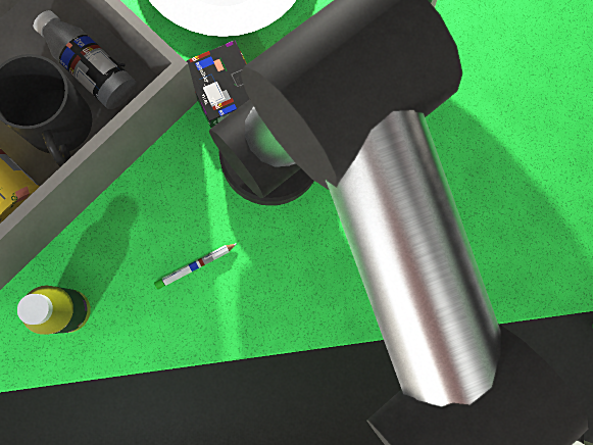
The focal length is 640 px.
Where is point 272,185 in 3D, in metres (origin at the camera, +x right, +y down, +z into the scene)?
(-0.026, -0.040, 0.680)

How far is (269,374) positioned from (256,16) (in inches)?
34.15

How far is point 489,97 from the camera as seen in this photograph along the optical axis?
82.4 centimetres

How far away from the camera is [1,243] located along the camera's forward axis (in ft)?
2.13

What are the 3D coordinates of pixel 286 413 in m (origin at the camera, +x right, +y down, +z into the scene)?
(-0.022, 0.425, 1.421)

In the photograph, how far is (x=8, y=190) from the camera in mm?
691

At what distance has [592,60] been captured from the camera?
2.761ft

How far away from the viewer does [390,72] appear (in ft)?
1.19

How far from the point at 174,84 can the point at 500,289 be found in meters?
0.46

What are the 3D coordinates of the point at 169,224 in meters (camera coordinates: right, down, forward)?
(-0.153, 0.002, 0.773)

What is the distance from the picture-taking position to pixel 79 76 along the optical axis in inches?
29.49

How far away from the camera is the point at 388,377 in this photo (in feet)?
4.75

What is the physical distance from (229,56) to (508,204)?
39.6cm

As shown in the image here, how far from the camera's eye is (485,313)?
38.8 cm

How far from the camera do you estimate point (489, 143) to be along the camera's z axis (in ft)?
2.67

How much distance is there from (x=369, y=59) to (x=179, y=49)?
502mm
